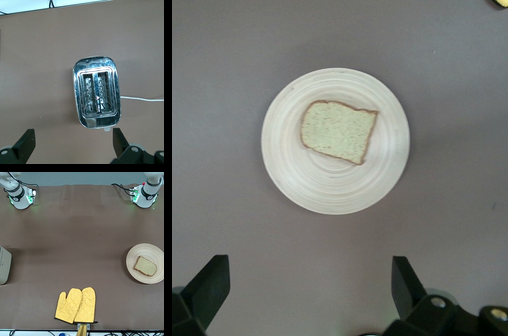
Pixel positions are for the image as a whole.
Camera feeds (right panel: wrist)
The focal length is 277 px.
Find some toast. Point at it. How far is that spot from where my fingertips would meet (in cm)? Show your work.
Where the fingertips would meet: at (310, 272), depth ≈ 16.4 cm
Toast: at (338, 131), depth ≈ 57.0 cm
Forward = object depth - fingertip depth = 57.0 - 16.4 = 40.6 cm
Right of the fingertips ≈ 3.3 cm
Down from the fingertips ≈ -13.7 cm
Straight-line distance = √(forward² + right² + down²) = √(40.6² + 3.3² + (-13.7)²) = 43.0 cm
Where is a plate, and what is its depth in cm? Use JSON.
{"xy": [290, 165], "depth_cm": 59.3}
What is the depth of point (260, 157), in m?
0.61
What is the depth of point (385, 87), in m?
0.55
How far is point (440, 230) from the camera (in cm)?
65.5
